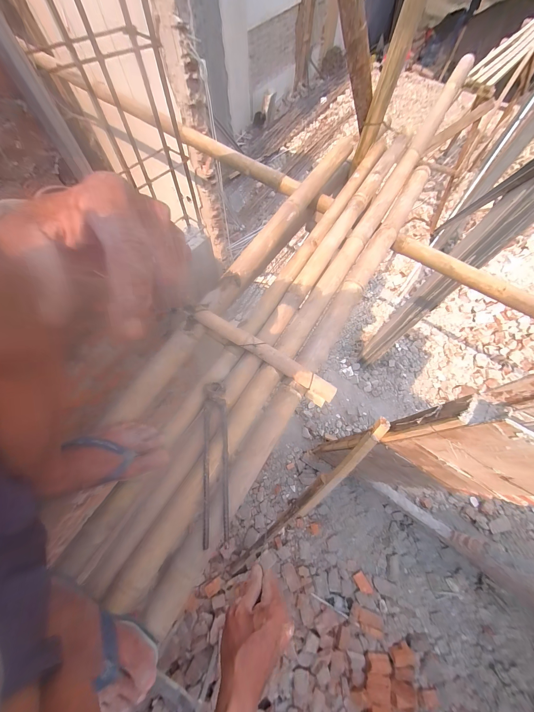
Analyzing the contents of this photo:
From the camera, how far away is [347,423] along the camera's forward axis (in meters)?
2.42

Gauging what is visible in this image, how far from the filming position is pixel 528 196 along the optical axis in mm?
1011

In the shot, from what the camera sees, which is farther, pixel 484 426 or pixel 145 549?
pixel 484 426

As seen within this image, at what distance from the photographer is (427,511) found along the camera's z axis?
6.510 feet

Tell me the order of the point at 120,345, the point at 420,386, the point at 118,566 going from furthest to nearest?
the point at 420,386 > the point at 120,345 > the point at 118,566

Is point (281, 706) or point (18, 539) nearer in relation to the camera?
point (18, 539)

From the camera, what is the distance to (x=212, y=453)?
0.51m

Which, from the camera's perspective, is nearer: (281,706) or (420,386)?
(281,706)

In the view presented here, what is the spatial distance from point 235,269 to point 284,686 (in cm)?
269.4

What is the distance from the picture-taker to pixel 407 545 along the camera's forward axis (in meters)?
2.05

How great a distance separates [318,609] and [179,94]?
3.43 metres

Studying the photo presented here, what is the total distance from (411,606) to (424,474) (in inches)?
66.56

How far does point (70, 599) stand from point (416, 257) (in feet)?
3.67

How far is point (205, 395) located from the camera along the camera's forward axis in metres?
0.55

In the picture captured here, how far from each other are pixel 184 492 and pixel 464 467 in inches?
33.76

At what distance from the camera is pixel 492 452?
2.171ft

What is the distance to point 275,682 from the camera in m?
1.73

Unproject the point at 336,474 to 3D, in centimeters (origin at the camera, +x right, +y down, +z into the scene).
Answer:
(35.1, 59.9, 127.8)

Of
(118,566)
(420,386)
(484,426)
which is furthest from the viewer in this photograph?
(420,386)

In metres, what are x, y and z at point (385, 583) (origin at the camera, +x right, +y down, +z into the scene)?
(0.920, 1.766, 1.963)

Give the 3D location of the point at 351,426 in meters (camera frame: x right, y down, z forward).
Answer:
(0.805, 0.674, 2.398)

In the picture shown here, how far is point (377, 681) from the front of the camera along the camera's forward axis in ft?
5.73

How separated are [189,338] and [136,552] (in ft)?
1.39
